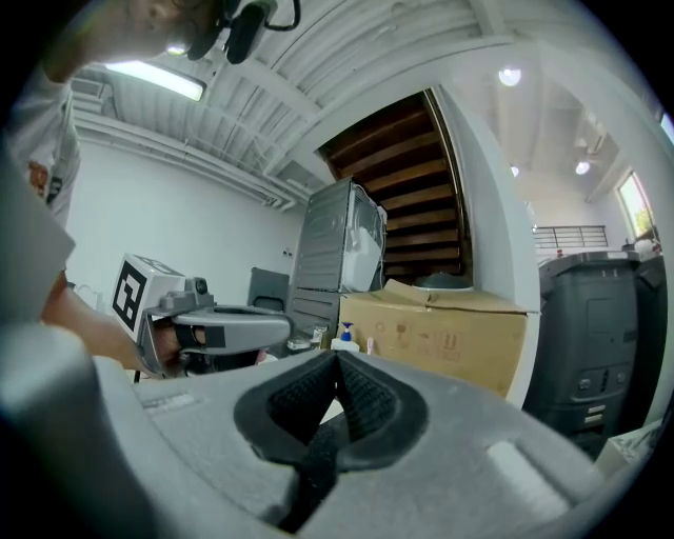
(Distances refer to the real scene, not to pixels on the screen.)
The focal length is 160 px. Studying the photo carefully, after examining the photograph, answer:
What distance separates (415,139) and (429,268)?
1.912 meters

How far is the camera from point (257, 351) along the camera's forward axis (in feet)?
0.478

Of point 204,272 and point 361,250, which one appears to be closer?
point 361,250

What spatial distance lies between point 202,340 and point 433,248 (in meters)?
2.626

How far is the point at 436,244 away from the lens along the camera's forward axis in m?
2.037

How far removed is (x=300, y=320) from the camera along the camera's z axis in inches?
43.15

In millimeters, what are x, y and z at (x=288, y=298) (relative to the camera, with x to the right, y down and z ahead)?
(-829, 505, 2540)

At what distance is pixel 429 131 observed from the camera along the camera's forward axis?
3.810 feet

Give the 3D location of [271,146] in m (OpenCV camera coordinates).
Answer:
(-0.910, -1.651, 1.761)

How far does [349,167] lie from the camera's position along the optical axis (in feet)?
5.959

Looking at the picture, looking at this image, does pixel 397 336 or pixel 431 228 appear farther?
pixel 431 228

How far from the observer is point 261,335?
4.95 inches

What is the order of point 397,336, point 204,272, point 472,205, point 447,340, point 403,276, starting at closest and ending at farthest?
1. point 447,340
2. point 397,336
3. point 472,205
4. point 204,272
5. point 403,276

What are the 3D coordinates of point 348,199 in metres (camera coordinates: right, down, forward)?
(0.070, -0.480, 1.060)

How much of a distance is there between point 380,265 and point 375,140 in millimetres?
1362

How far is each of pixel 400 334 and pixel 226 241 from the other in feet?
8.309

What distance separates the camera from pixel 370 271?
3.688 ft

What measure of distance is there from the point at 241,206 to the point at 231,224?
36.0 cm

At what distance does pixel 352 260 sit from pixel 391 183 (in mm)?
1264

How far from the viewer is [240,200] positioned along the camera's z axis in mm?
2223

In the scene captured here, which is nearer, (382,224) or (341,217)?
(341,217)

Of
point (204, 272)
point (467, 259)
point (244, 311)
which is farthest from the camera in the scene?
point (467, 259)

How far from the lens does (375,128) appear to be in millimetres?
1318
